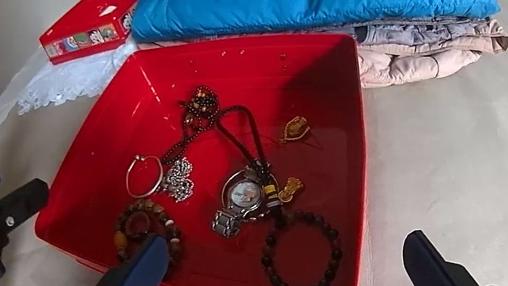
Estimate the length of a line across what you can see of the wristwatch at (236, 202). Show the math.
Real size ≈ 4.8 cm
Edges: (213, 219), (261, 186)
Size in pixels = √((261 − 213)² + (219 − 186)²) = 58 px
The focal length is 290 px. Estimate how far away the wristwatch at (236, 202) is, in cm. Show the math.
Depth = focal length × real size / size in pixels = 290 × 4.8 / 58 = 24.0 cm
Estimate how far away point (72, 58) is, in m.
0.430
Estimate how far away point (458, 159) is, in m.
0.237
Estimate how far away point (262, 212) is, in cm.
22.8
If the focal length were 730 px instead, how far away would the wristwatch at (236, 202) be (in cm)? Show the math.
Depth = focal length × real size / size in pixels = 730 × 4.8 / 58 = 60.4 cm
